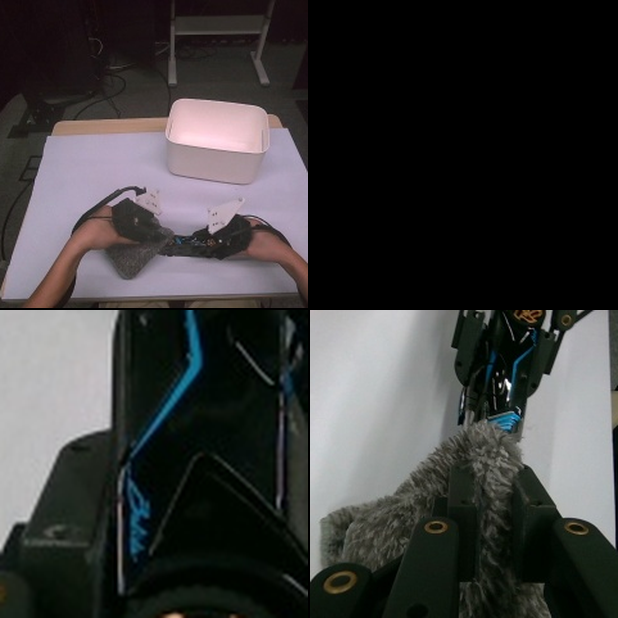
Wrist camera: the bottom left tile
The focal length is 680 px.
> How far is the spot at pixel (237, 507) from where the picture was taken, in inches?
Approx. 2.8 in
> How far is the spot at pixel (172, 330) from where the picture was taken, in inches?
Approx. 3.2 in
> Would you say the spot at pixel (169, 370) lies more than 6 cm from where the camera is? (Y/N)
Y
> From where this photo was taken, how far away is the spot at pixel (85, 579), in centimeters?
Approx. 7.0 cm
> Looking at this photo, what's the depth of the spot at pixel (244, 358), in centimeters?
Approx. 7.9 cm
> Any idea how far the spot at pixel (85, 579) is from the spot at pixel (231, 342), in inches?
Approx. 1.3 in
